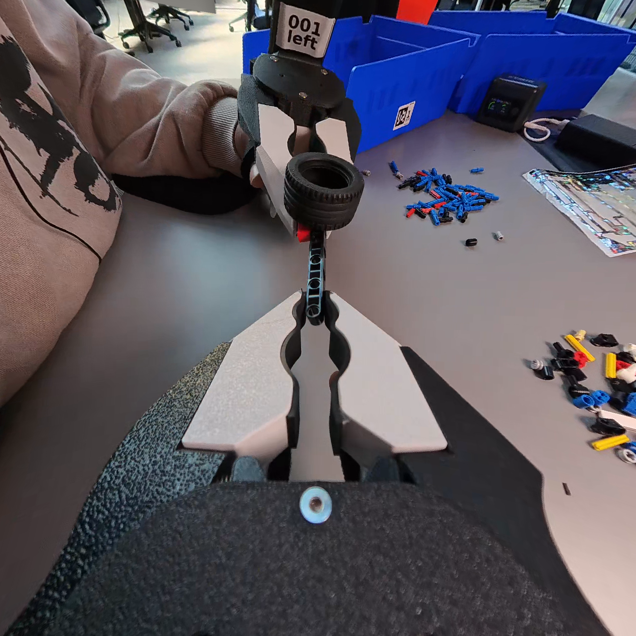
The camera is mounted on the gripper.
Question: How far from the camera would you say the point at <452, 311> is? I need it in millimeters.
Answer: Its depth is about 230 mm.

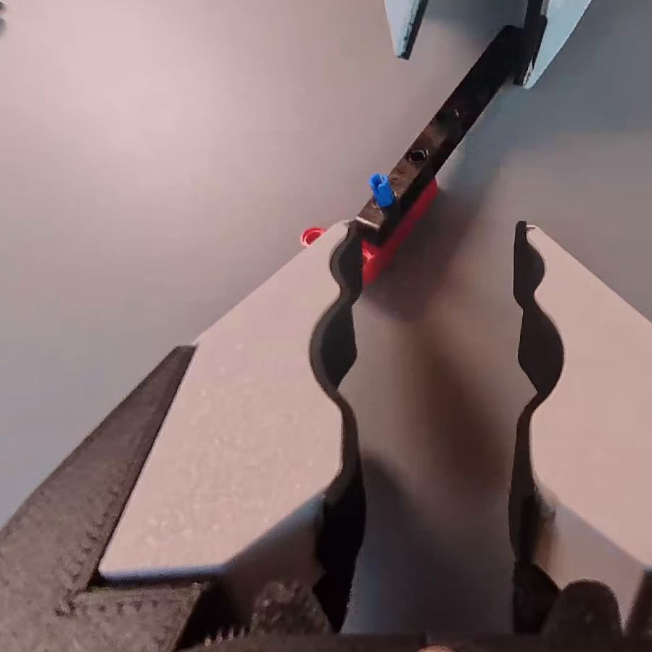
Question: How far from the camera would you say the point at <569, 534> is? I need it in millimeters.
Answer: Its depth is about 66 mm.

